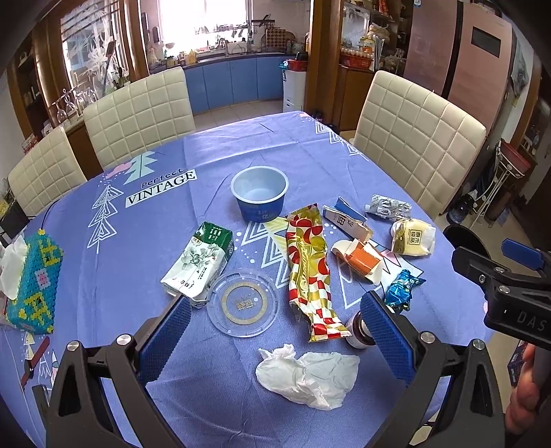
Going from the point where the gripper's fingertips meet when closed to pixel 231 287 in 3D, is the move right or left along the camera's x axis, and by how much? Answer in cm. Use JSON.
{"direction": "left", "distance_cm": 5.6}

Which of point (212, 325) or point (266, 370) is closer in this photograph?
point (266, 370)

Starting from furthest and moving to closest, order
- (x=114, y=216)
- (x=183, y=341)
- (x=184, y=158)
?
(x=184, y=158) → (x=114, y=216) → (x=183, y=341)

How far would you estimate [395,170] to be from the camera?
0.562 metres

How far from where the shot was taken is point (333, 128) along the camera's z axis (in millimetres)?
1718

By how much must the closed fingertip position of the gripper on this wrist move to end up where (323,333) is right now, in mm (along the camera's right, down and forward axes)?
(45, 58, 49)

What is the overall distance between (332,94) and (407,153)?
1.429 metres

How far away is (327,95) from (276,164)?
5.499 ft

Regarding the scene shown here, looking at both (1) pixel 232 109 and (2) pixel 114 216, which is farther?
(1) pixel 232 109

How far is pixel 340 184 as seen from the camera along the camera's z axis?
1.241ft

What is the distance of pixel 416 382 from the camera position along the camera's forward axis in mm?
42

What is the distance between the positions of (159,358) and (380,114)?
2.363 feet

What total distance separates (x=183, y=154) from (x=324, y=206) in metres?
0.366

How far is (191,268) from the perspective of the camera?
0.239 metres

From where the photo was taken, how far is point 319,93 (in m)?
1.666

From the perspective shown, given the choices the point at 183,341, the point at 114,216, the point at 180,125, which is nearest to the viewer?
the point at 183,341

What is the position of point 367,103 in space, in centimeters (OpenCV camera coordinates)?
(29.4, -41.4, 53.4)

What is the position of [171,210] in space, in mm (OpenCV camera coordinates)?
(-187, -43, 346)

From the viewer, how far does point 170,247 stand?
298mm

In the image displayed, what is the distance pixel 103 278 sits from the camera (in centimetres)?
25.8

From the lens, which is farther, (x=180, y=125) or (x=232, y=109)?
(x=232, y=109)

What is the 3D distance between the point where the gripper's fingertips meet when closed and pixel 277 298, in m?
0.132

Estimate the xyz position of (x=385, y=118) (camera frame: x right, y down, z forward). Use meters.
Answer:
(0.333, -0.352, 0.511)

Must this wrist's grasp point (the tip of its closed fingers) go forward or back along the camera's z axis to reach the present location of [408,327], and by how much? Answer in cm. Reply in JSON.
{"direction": "back", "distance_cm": 5.9}

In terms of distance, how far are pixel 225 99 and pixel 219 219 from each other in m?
2.940

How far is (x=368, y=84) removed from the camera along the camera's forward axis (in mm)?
1397

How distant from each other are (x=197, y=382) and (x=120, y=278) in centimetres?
19.9
